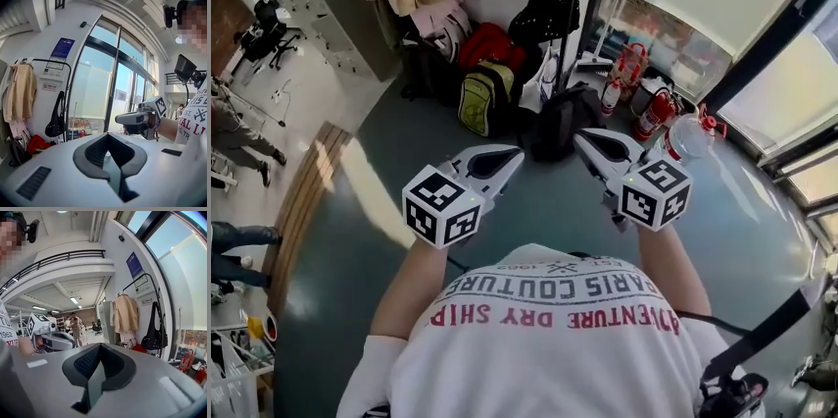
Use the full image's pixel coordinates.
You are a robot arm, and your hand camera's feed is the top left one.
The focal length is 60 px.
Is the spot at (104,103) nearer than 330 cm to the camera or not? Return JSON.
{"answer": true}
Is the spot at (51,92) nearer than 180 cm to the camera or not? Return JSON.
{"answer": true}
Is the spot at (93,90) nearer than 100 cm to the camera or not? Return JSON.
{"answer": false}
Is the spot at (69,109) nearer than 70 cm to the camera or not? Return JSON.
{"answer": false}
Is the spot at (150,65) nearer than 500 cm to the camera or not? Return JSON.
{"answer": true}
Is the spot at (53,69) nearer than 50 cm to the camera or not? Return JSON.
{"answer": false}
